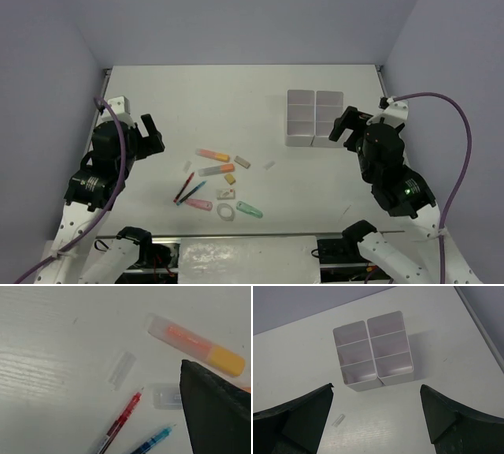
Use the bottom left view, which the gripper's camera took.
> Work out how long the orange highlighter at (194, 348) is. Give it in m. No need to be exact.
0.12 m end to end.
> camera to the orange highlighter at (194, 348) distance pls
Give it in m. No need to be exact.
It's about 0.40 m away.
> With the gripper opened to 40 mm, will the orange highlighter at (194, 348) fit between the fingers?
Yep.
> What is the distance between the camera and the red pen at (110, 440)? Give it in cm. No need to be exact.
Around 37 cm.
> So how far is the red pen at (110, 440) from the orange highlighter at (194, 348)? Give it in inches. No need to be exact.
They're about 5 in apart.
